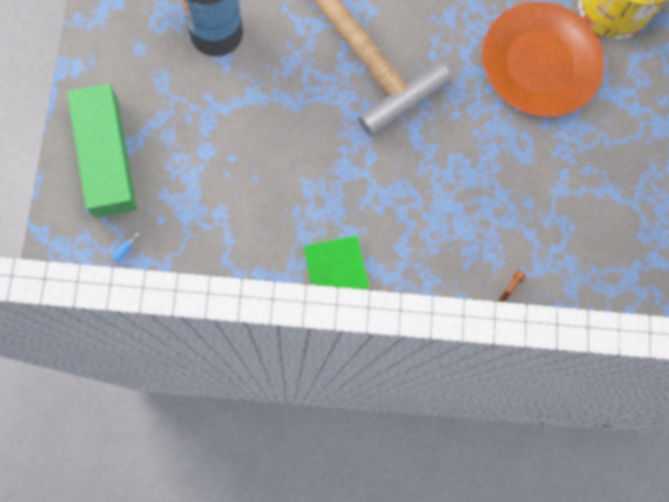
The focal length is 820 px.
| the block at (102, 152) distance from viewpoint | 83.5 centimeters. |
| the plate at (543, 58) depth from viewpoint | 92.3 centimeters. |
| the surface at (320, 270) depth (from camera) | 85.1 centimeters. |
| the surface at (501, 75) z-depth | 90.8 centimeters. |
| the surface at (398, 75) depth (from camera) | 88.8 centimeters. |
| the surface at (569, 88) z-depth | 91.3 centimeters. |
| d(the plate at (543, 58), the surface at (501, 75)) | 5.8 centimeters. |
